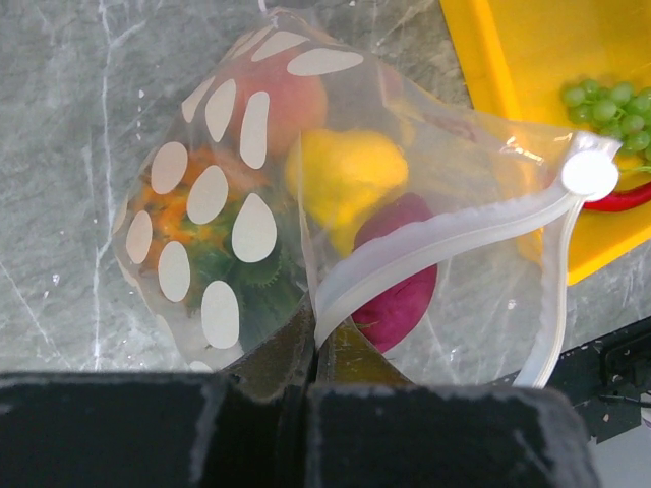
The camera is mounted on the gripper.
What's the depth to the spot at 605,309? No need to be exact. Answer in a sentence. It's about 456 mm away.
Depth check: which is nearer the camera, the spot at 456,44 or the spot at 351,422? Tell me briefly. Should be the spot at 351,422.
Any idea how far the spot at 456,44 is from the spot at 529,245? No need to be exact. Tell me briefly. Around 192 mm.
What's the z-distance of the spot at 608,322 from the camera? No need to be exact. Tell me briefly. Maybe 460 mm.
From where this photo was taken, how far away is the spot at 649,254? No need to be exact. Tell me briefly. Estimated at 462 mm.
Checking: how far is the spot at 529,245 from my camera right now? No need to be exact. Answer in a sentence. Its depth is about 403 mm.
